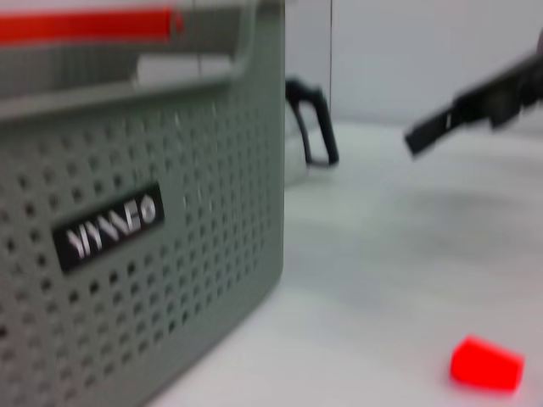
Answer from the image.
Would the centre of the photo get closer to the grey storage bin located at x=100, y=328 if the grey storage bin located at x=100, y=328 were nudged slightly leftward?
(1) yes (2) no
2
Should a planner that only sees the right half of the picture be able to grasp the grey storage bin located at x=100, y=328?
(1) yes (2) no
2
